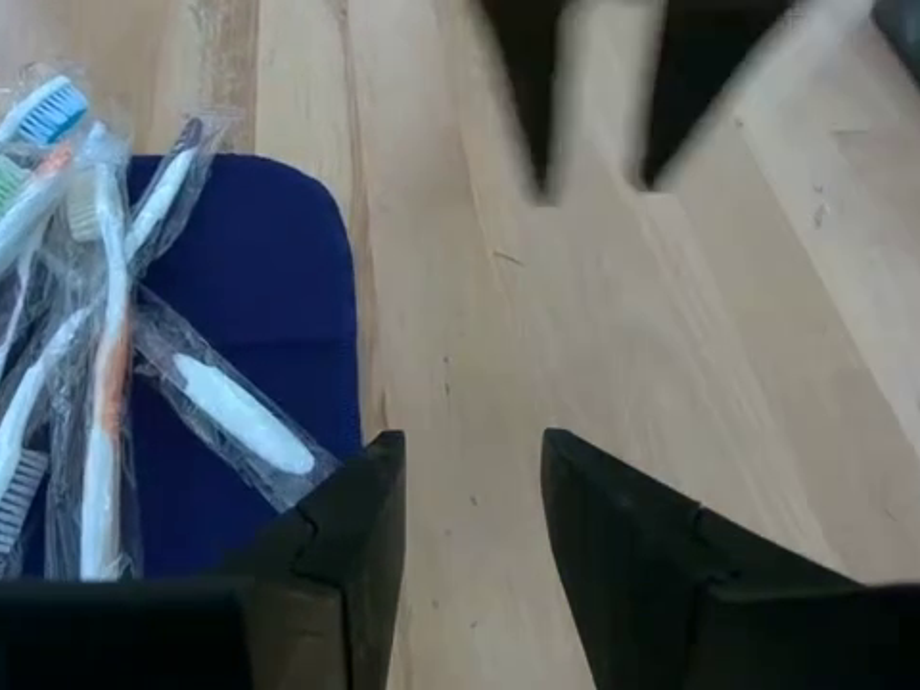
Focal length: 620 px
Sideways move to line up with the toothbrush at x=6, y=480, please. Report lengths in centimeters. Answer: To line the gripper up with the toothbrush at x=6, y=480, it needs to move 12.7 cm to the left.
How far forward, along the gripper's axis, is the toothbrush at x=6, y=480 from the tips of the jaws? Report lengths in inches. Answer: In the gripper's forward direction, the gap from the tips to the toothbrush at x=6, y=480 measures 2.2 in.
